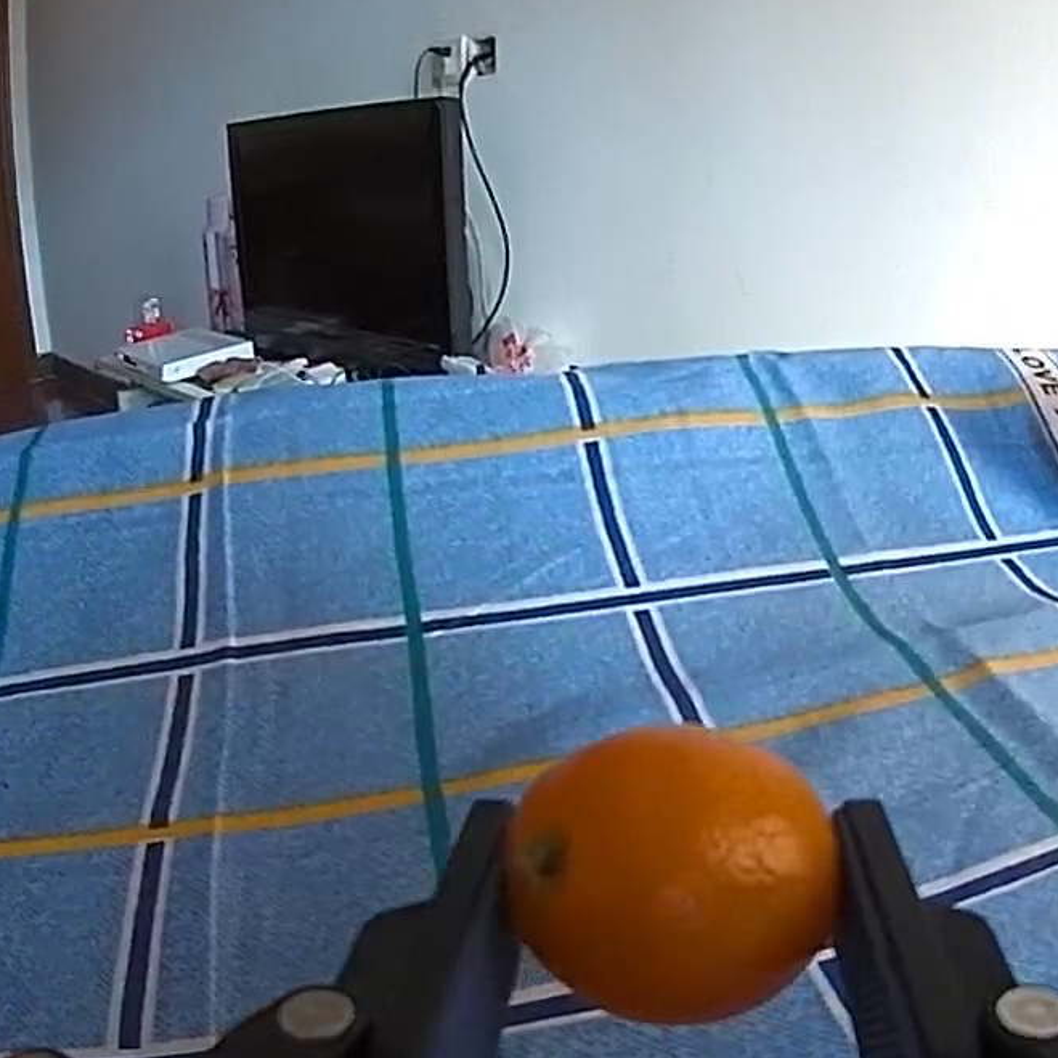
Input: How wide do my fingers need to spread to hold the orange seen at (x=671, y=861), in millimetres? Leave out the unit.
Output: 36
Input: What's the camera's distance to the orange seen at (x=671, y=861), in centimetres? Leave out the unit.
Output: 9.8
